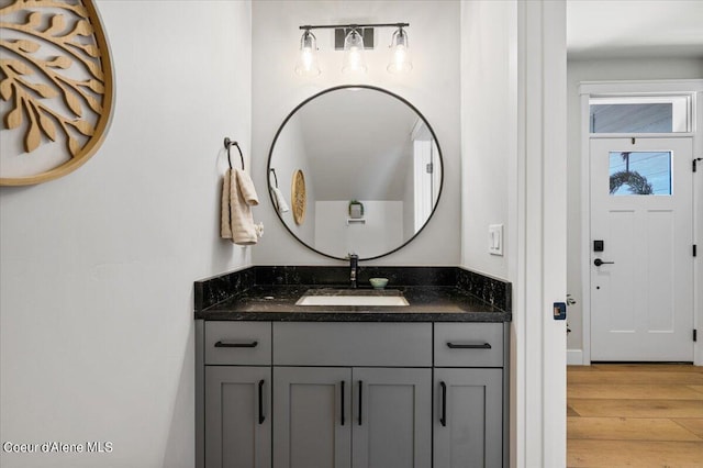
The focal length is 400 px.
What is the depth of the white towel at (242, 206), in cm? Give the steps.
Edges: (238, 167), (238, 244)
Actual size ≈ 33.0 cm
Size in pixels = 244 − 167 = 77 px
Depth = focal length × actual size ÷ size in pixels = 400 × 33.0 ÷ 77 = 171.4 cm
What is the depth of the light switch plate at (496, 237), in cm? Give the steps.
Edges: (495, 224), (495, 255)
Actual size ≈ 12.2 cm
Size in pixels = 255 − 224 = 31 px
Depth = focal length × actual size ÷ size in pixels = 400 × 12.2 ÷ 31 = 157.4 cm
